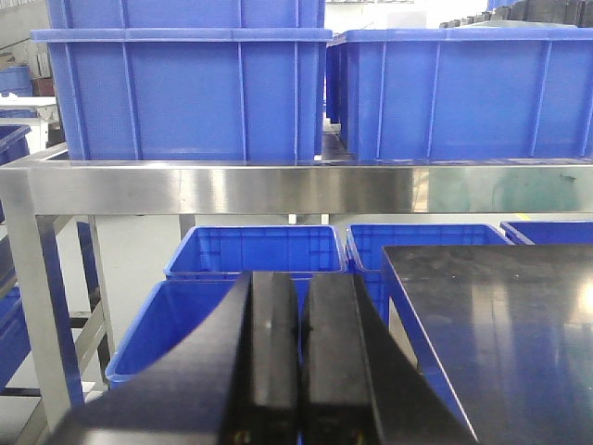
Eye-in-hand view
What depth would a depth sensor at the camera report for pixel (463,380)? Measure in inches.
13.9 inches
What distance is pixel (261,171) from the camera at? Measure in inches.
21.1 inches
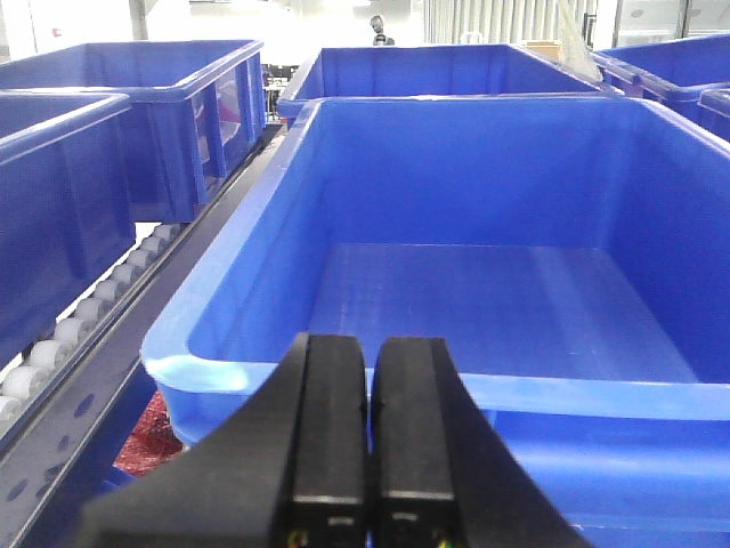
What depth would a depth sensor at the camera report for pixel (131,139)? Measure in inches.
24.5 inches
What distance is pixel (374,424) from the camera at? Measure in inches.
3.6 inches
